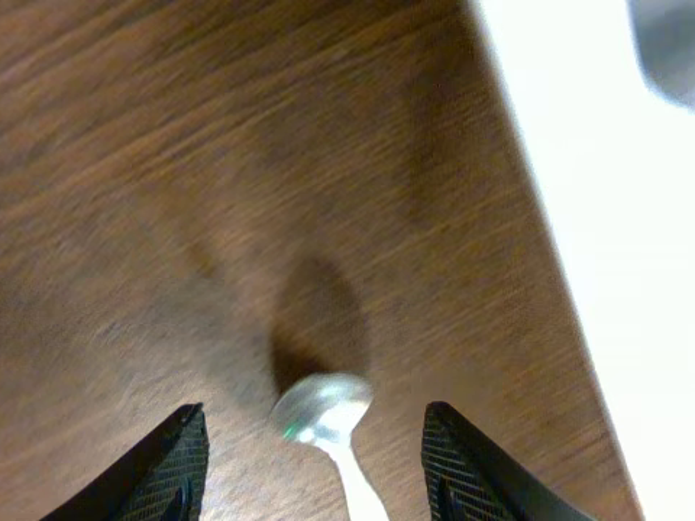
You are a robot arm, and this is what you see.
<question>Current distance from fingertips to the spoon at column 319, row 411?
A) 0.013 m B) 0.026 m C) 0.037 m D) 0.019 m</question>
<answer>C) 0.037 m</answer>
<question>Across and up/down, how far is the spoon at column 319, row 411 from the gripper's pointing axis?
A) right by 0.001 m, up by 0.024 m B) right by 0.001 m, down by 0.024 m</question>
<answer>B) right by 0.001 m, down by 0.024 m</answer>
